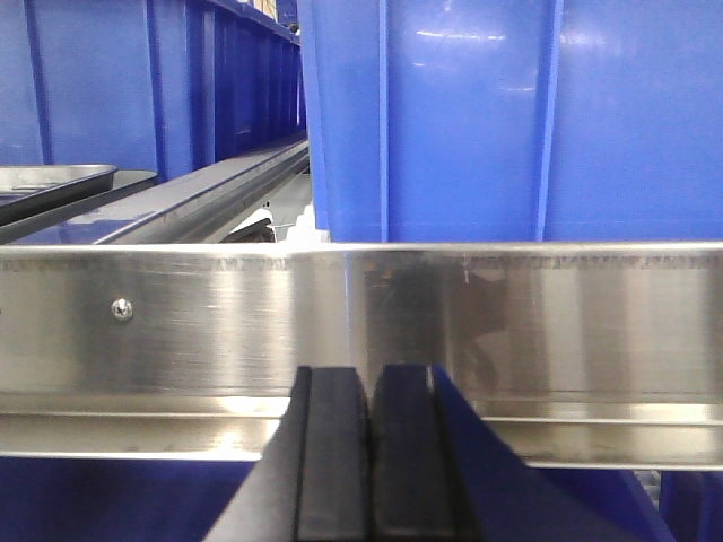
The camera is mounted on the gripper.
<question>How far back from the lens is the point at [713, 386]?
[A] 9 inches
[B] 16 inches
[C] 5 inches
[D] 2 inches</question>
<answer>A</answer>
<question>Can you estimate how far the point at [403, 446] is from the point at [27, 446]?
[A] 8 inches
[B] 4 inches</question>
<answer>A</answer>
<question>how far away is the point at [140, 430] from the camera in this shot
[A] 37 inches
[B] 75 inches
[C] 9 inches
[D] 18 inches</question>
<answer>C</answer>
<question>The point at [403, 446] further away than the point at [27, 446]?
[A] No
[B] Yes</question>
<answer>A</answer>
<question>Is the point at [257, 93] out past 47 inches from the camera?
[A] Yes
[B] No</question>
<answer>B</answer>
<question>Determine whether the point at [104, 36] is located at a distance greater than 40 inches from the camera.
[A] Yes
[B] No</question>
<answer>B</answer>
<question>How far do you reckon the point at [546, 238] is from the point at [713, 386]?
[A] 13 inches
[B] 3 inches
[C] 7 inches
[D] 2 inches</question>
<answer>B</answer>
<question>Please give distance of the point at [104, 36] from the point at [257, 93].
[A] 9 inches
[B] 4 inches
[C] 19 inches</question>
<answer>A</answer>
